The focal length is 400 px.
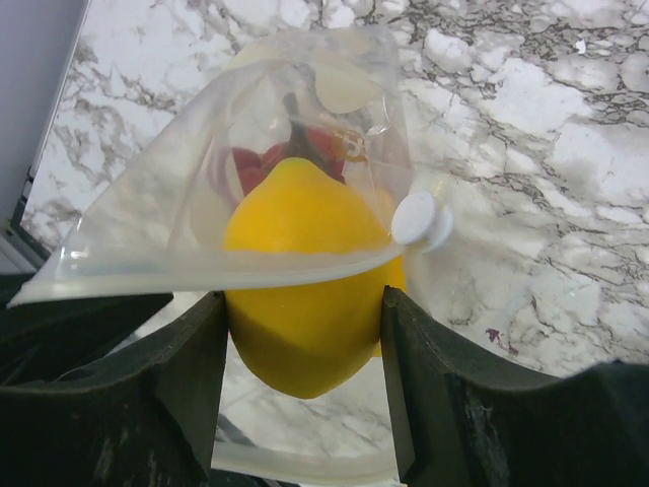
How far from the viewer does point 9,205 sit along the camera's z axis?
0.520 m

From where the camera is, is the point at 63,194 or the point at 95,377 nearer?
the point at 95,377

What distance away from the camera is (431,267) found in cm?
29.4

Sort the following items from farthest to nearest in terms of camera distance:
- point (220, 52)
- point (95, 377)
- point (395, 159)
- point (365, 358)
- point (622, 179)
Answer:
point (220, 52) → point (395, 159) → point (622, 179) → point (365, 358) → point (95, 377)

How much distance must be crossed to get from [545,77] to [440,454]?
0.269 metres

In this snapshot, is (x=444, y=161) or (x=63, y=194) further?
(x=63, y=194)

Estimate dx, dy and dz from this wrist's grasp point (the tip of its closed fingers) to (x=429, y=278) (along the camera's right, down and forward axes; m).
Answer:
(0.081, 0.004, 0.146)

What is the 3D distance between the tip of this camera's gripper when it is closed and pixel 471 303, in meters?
0.174

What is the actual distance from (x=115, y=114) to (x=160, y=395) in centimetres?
43.0

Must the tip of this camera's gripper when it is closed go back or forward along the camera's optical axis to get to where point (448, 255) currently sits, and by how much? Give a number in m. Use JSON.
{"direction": "forward", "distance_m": 0.140}

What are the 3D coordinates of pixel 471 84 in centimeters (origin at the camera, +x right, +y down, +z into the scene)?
(10.1, -11.4, 27.8)

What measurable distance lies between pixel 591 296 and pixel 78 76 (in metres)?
0.534

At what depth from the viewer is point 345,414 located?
32.7 centimetres

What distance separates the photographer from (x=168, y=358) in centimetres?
8.3

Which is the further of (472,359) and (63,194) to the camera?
(63,194)

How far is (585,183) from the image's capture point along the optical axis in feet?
0.829

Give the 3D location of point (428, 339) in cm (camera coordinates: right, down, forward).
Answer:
(2.3, 2.1, 9.2)

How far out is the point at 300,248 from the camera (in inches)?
4.83

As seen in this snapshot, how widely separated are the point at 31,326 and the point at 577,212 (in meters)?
0.287

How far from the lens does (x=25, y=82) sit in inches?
18.49

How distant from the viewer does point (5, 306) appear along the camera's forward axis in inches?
3.90

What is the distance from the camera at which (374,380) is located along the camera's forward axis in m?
0.315

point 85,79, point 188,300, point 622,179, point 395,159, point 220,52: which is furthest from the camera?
point 85,79

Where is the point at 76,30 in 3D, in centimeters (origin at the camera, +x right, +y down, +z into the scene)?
(-29.2, -25.0, 45.6)

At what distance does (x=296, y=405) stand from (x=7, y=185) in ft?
1.560

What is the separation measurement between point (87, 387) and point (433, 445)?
6.2 cm

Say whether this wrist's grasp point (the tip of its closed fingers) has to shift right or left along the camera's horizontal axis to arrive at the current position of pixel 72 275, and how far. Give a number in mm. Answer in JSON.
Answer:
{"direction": "left", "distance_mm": 65}
